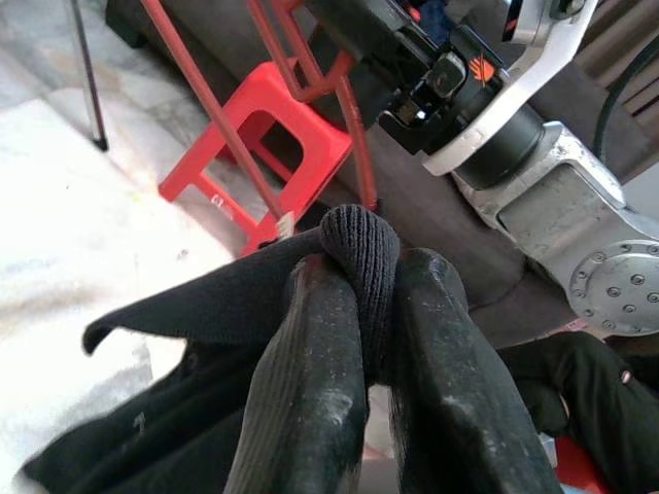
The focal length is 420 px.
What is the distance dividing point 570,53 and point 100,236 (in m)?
0.967

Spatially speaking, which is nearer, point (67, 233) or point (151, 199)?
point (67, 233)

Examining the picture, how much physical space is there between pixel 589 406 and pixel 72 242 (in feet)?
3.520

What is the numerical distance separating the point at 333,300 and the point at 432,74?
15.5cm

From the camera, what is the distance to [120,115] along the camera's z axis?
1.166 meters

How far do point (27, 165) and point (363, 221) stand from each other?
107.6 centimetres

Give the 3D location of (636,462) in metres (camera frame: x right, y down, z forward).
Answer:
(0.524, 0.377, 0.726)

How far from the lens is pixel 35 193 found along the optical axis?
87.5 cm

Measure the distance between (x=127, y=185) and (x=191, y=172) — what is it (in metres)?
0.160

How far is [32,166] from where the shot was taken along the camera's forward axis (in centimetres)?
90.6

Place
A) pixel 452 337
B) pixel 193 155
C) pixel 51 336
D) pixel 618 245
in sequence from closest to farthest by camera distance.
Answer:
pixel 452 337
pixel 618 245
pixel 51 336
pixel 193 155

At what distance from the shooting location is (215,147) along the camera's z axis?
1019 mm

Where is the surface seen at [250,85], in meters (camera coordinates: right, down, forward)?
(-0.198, -0.373, 0.964)

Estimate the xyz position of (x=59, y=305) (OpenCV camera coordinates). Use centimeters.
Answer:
(-52.8, 11.2, 78.7)

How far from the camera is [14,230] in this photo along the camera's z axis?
0.813 meters

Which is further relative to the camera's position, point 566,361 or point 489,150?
point 566,361

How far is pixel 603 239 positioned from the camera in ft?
0.677

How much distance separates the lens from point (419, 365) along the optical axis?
6.0 cm

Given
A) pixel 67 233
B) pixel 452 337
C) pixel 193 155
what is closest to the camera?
pixel 452 337

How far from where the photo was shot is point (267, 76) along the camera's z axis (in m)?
0.954

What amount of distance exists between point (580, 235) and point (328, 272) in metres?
0.182

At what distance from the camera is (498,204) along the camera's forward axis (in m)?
0.222

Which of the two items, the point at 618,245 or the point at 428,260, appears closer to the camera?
the point at 428,260
